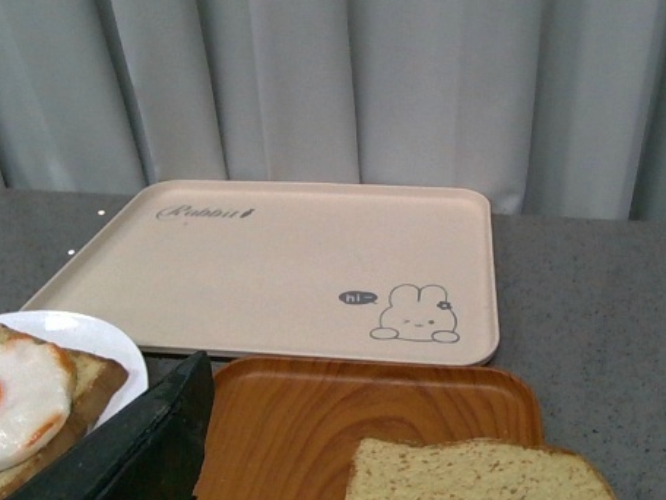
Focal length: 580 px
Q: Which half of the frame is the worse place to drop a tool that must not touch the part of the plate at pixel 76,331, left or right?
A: left
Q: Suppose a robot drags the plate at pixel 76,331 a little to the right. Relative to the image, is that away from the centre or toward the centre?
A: toward the centre
